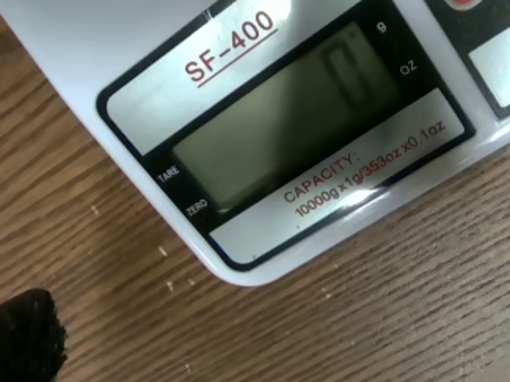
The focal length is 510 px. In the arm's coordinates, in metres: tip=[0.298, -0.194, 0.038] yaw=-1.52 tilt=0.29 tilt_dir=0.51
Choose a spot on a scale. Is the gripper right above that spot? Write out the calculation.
Scale: at (306, 22)
Where the gripper would land: (323, 252)
Offset right in the picture ~ -0.003 m
Offset up in the picture ~ 0.054 m
Picture right, in the arm's axes = (cos(yaw), sin(yaw)) = (cos(-1.52), sin(-1.52)) = (0.051, -0.999)
Picture up, in the arm's axes = (-sin(yaw), cos(yaw)) = (0.999, 0.051)
Move = offset right * picture right + offset up * picture up = -0.003 * (0.051, -0.999) + 0.054 * (0.999, 0.051) = (0.054, 0.006) m
Target = tip + move = (0.298, -0.194) + (0.054, 0.006) = (0.352, -0.188) m
Distance to move = sqrt(0.054**2 + 0.006**2) = 0.054 m
Lined up (within 0.02 m)? 0.054 >= 0.02, so no
